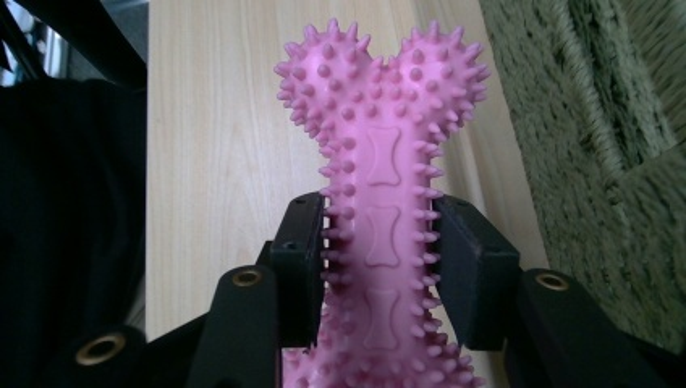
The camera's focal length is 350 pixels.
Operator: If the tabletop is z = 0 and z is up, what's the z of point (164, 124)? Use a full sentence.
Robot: Measured up from the tabletop, point (164, 124) is at 0.0 centimetres.
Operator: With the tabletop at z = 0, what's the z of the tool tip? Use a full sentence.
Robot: To bring its tips level with the tabletop, the hand must descend 9.8 centimetres.
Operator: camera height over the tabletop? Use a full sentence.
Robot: The camera is 20.9 centimetres above the tabletop.
